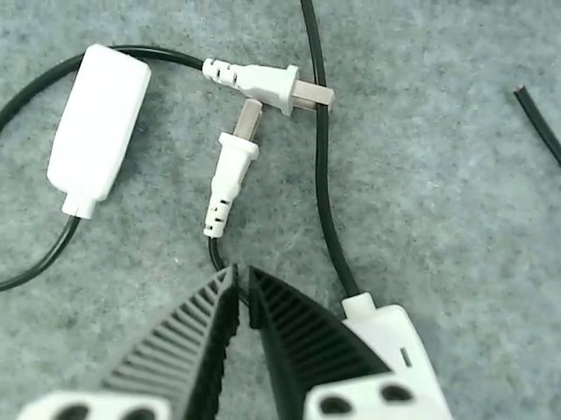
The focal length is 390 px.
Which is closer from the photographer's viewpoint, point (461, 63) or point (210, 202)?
point (210, 202)

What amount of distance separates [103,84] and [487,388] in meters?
0.189

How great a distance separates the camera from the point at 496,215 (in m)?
0.176

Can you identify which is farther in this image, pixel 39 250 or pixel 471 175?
pixel 471 175

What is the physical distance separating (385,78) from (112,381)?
158 millimetres

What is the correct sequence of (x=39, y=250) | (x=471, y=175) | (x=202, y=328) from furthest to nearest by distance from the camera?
1. (x=471, y=175)
2. (x=39, y=250)
3. (x=202, y=328)

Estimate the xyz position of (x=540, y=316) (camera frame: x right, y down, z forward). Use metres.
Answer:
(0.114, 0.046, 0.173)

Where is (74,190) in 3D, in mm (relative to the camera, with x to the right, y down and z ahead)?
(-69, -7, 134)

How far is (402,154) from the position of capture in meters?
0.174

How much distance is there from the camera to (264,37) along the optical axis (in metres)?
0.173

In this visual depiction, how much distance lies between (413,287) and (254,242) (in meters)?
0.069

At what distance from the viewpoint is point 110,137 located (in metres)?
0.134

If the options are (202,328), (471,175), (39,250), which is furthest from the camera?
(471,175)

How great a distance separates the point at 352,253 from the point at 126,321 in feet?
0.304

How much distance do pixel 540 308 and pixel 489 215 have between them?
4.6 cm

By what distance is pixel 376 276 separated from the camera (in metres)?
0.165

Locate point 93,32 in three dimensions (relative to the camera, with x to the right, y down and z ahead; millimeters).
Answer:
(-76, -73, 162)

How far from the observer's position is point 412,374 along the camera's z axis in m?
0.140

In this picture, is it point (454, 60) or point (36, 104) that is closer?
point (36, 104)

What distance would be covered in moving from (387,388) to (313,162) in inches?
4.23

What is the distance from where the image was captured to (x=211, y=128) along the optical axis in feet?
0.537

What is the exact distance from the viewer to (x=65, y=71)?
15.6 centimetres

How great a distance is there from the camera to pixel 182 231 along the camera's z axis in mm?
157
